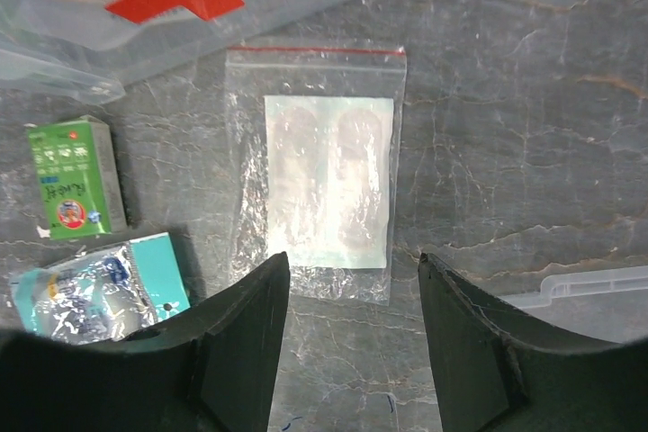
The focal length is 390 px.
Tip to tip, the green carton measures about 0.057 m.
